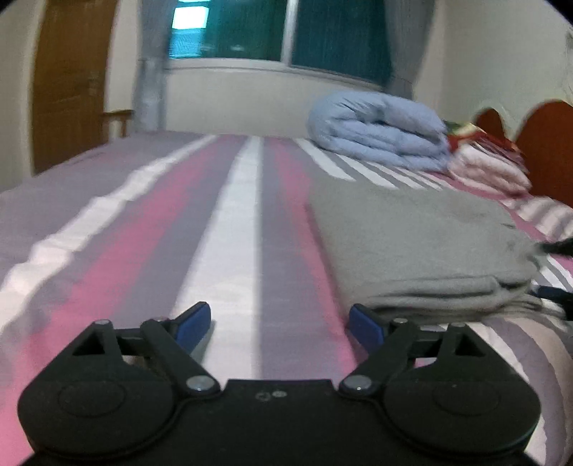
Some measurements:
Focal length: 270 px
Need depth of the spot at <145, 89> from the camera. 128 centimeters or so.
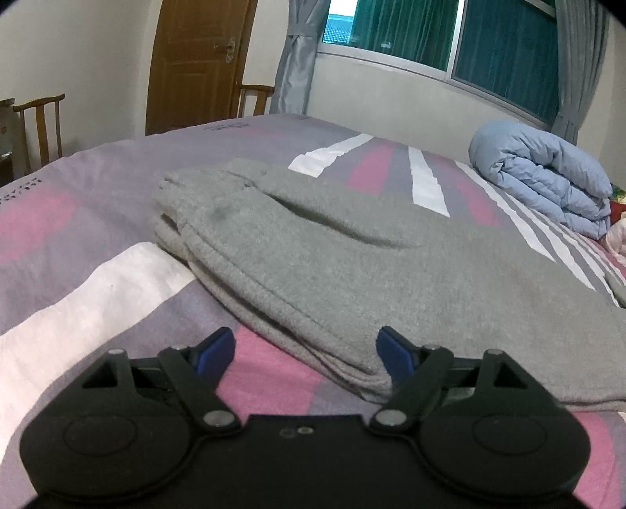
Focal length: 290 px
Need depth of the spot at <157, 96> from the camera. 168 centimeters or so.
